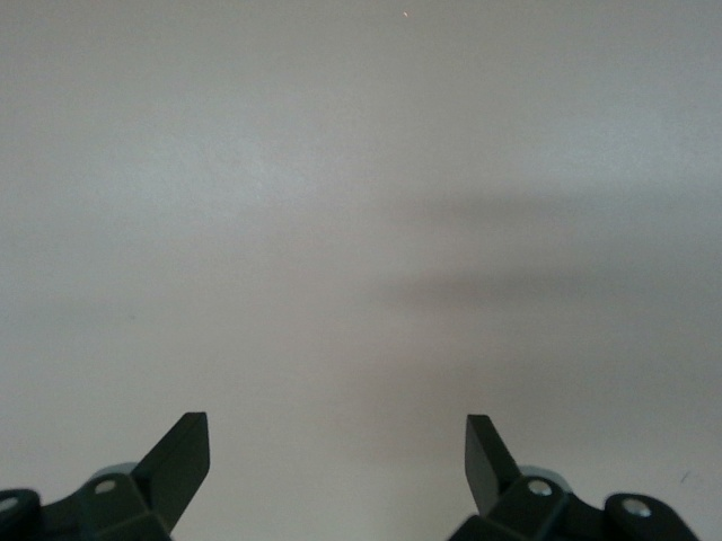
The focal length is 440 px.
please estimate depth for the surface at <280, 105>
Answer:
0.507 m
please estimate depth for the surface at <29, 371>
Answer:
0.581 m
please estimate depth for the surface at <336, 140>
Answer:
0.511 m
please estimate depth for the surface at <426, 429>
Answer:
0.575 m
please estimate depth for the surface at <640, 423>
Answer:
0.560 m
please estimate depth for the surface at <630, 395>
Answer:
0.554 m
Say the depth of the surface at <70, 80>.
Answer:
0.511 m
